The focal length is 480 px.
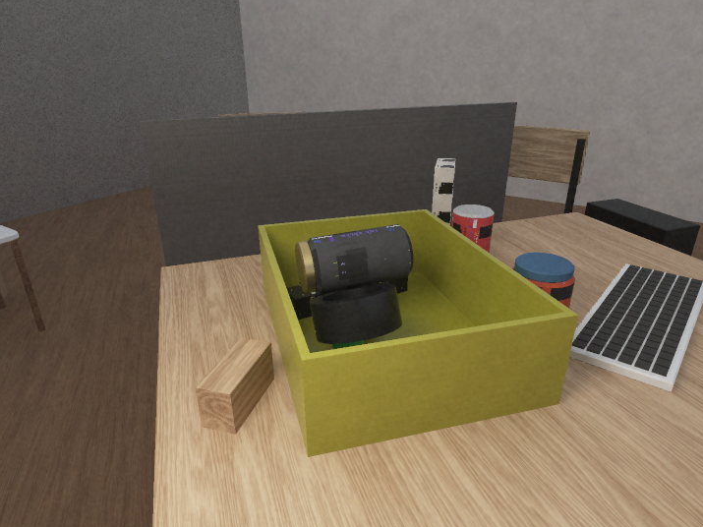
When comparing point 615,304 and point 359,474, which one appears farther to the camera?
point 615,304

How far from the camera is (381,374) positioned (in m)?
0.477

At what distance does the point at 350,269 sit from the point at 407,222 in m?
0.276

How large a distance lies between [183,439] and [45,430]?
1373 mm

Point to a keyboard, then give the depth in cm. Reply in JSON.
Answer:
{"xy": [641, 325], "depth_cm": 69.6}

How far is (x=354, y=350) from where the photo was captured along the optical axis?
0.460 meters

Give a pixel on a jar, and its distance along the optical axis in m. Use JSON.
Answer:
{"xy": [354, 259], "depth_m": 0.617}

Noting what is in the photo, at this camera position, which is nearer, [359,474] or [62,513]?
[359,474]

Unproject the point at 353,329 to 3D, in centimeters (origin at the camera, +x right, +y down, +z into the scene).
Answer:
(0.2, 7.6, 54.9)

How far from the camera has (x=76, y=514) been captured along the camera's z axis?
1.266 m

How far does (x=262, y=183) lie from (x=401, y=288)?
0.597 meters

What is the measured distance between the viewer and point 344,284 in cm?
63.0

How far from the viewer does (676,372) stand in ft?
1.974

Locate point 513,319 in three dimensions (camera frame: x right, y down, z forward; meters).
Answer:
(0.208, 0.072, 0.623)

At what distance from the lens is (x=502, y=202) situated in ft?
5.047

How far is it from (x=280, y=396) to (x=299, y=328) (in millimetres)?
131

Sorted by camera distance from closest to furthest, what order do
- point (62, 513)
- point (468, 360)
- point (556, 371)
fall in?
1. point (468, 360)
2. point (556, 371)
3. point (62, 513)

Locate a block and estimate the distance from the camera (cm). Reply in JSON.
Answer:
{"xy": [235, 385], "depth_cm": 51.3}

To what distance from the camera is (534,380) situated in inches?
21.25

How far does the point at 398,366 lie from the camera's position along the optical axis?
0.479m
